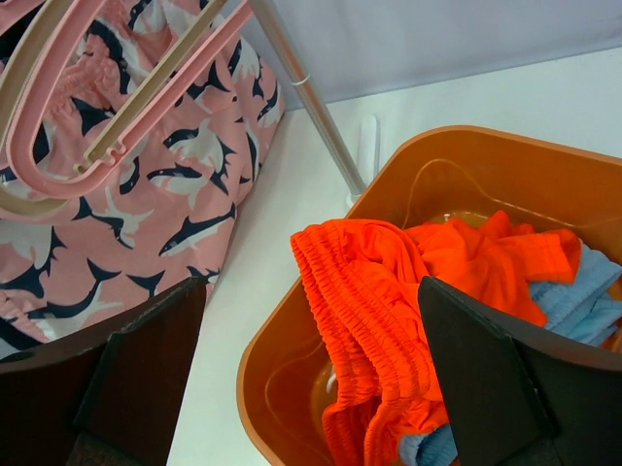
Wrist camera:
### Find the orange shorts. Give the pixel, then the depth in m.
(389, 291), 0.347 m

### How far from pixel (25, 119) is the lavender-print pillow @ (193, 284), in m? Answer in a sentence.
I can't answer that: there isn't a lavender-print pillow in the photo.

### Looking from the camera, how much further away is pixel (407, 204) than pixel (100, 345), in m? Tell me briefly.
Estimated 0.399 m.

